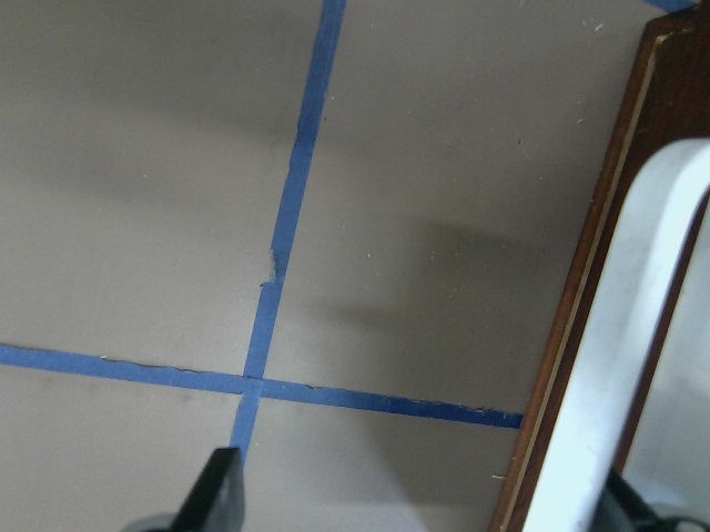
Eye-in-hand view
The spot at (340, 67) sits 23.7 centimetres from the camera.
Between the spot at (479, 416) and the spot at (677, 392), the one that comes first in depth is the spot at (677, 392).
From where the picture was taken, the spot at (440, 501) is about 30.2 centimetres away.
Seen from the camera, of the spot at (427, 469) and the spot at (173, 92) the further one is the spot at (427, 469).
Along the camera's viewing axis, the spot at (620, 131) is 27.3 centimetres out.
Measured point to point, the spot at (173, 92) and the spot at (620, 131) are 22.5 centimetres apart.
